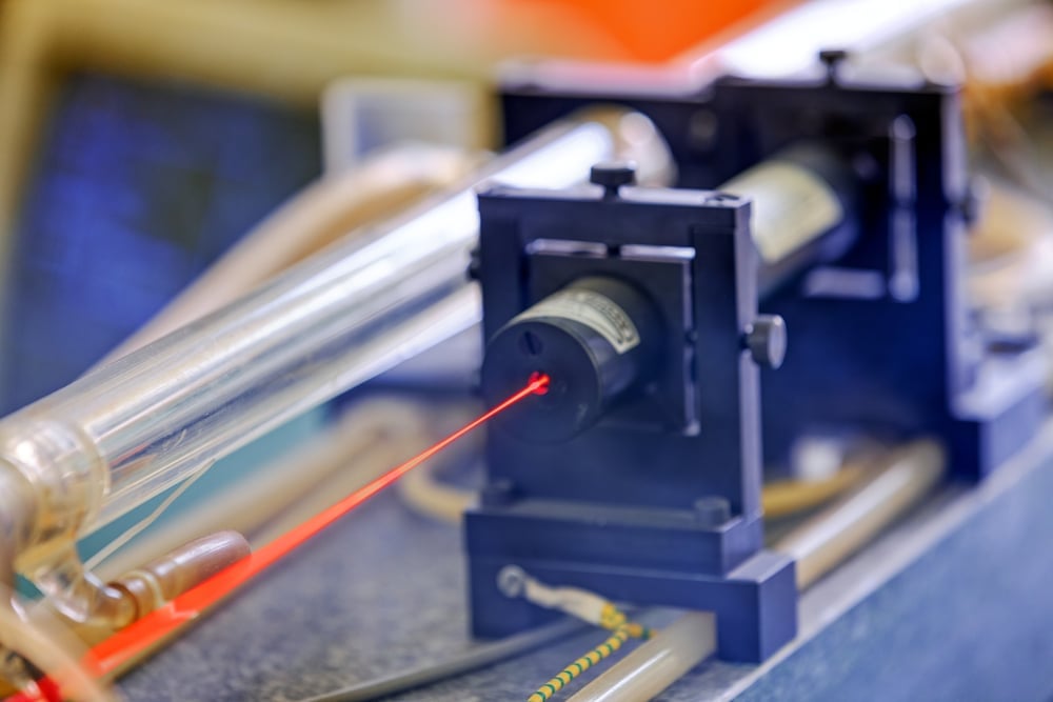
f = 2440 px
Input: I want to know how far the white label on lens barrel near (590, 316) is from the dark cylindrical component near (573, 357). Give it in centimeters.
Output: Approximately 1.6 cm
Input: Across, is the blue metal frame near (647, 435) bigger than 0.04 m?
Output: Yes
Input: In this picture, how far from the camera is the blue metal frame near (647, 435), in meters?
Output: Approximately 0.741 m
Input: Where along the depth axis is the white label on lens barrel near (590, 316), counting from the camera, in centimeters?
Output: Approximately 69.7 cm
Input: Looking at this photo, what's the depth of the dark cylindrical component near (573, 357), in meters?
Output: Approximately 0.687 m
